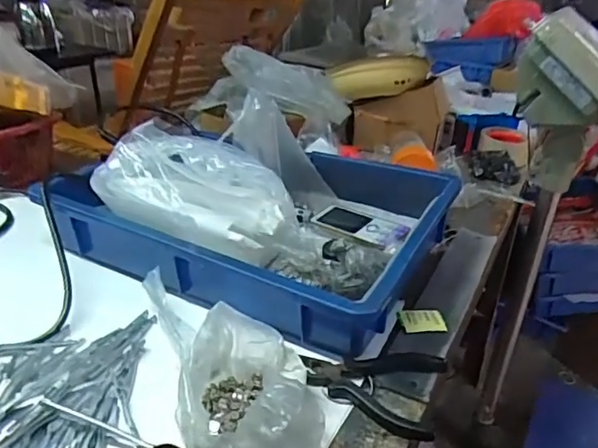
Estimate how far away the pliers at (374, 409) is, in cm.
44.1
